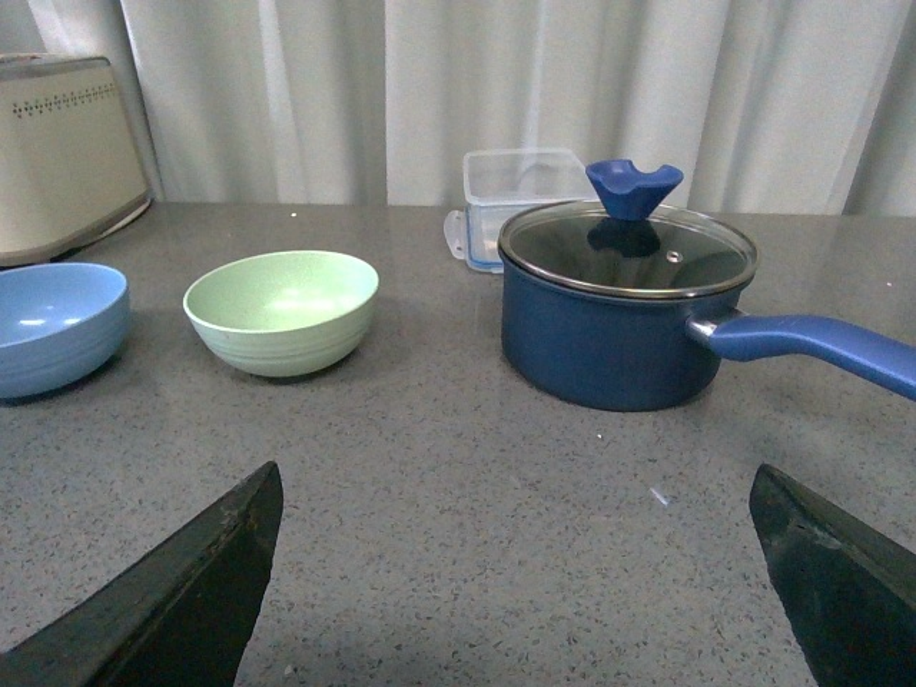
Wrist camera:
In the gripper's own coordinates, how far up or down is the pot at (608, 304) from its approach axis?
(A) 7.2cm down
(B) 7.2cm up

A

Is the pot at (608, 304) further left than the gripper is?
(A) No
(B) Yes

A

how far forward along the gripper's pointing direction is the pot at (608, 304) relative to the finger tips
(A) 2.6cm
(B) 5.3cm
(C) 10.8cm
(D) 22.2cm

D

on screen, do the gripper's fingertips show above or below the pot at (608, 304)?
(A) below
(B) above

A

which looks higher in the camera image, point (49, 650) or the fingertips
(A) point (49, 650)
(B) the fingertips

B

